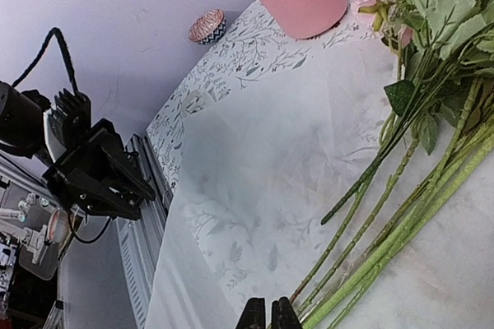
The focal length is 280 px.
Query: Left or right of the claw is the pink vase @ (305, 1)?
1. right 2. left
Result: 1
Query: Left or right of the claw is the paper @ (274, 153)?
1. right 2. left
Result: 1
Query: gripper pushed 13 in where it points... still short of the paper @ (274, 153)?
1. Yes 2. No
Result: 2
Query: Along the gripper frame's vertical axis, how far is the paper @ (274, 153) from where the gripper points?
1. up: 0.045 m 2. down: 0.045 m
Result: 2
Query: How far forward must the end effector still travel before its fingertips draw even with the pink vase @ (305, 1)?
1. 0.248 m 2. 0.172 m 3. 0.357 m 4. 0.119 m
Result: 3
